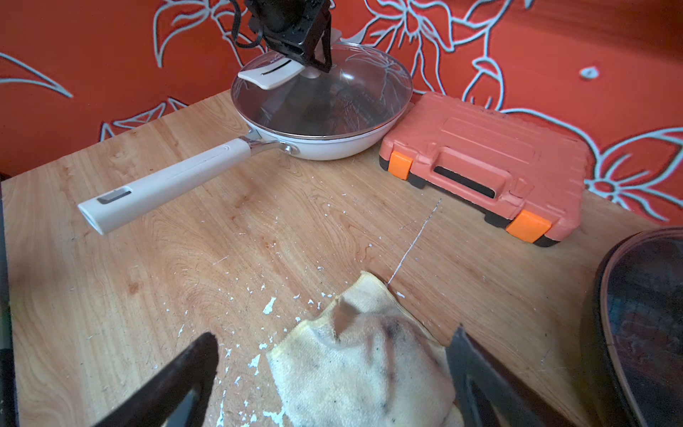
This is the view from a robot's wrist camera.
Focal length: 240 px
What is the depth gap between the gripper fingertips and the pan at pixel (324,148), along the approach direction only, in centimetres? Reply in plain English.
Looks like 28.5 cm.

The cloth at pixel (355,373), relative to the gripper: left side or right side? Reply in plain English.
The answer is right.

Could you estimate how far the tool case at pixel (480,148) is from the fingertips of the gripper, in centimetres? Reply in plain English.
The tool case at pixel (480,148) is 37.5 cm away.

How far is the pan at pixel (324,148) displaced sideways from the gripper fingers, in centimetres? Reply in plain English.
Should be 1.7 cm to the left.

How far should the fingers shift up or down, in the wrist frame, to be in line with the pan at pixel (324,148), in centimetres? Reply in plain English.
Just 0.5 cm up.

